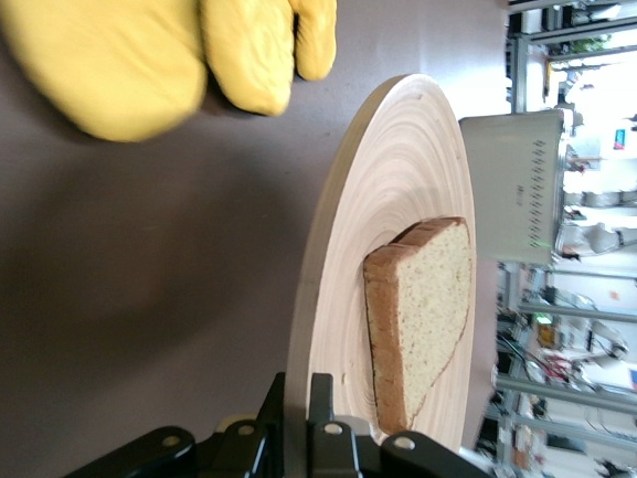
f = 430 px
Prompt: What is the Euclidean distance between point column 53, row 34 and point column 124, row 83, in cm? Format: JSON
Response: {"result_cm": 3.0}

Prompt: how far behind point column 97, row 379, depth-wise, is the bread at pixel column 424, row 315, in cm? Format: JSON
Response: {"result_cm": 4.1}

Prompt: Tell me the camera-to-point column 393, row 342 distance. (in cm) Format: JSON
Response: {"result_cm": 22.6}

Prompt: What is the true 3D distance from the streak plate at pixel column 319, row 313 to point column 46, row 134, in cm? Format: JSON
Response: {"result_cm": null}

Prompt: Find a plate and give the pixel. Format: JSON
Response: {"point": [384, 182]}

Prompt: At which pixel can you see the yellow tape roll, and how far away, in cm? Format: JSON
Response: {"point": null, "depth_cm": null}

